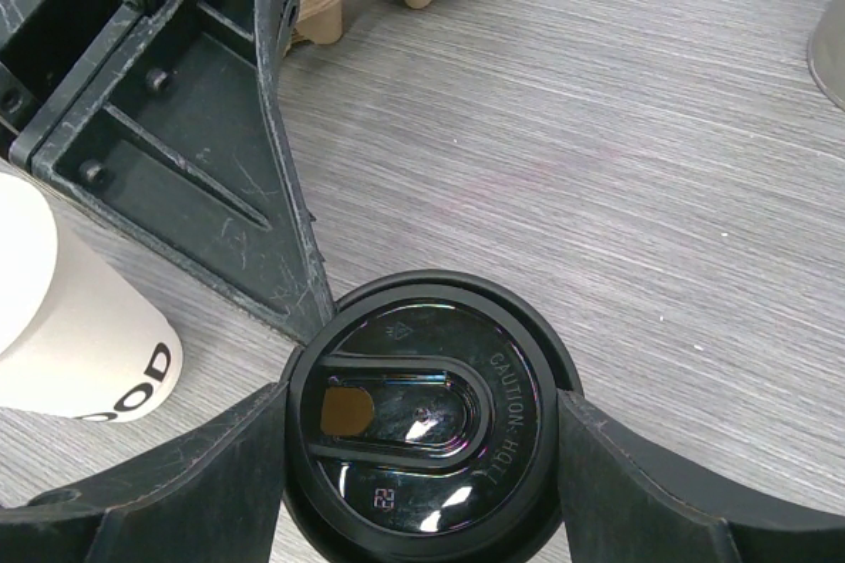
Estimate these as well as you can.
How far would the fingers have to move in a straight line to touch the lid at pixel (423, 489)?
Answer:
0.023 m.
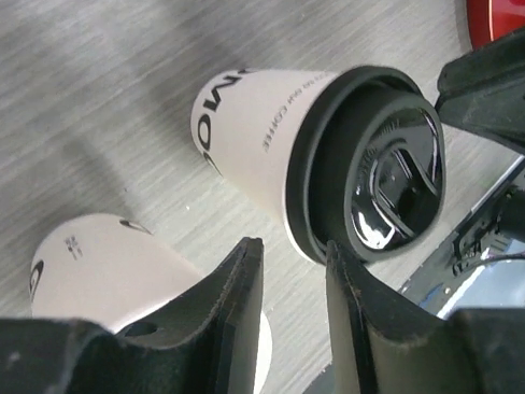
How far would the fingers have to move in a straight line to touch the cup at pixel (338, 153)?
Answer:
0.037 m.
